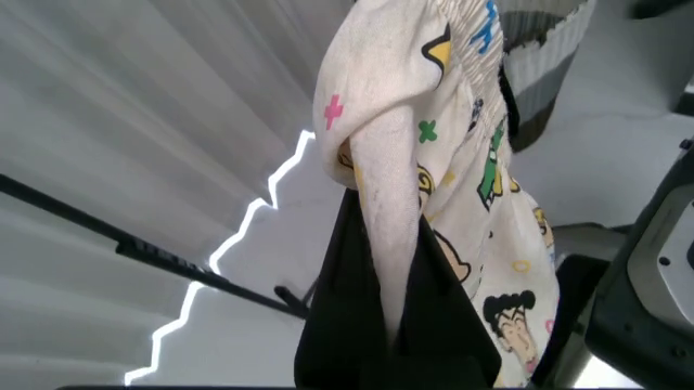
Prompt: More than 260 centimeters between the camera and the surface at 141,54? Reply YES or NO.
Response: NO.

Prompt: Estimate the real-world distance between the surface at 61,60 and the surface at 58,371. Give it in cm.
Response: I'd say 105 centimeters.

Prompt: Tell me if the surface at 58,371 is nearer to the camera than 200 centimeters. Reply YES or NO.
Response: YES.

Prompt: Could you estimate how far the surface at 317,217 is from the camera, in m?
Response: Roughly 1.40 meters.

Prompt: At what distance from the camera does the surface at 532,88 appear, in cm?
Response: Estimated at 96 centimeters.

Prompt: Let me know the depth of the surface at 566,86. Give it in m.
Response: I'd say 1.24 meters.

